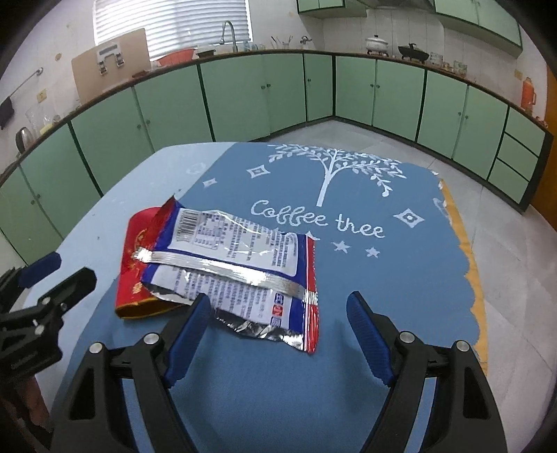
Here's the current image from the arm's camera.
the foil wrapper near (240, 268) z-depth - 12.9 cm
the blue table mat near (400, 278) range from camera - 14.6 cm
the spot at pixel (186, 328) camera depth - 8.1 cm
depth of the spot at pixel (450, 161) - 126.4 cm
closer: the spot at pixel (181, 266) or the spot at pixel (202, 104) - the spot at pixel (181, 266)
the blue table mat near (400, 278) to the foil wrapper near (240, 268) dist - 12.1 cm
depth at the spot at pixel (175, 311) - 14.3 cm
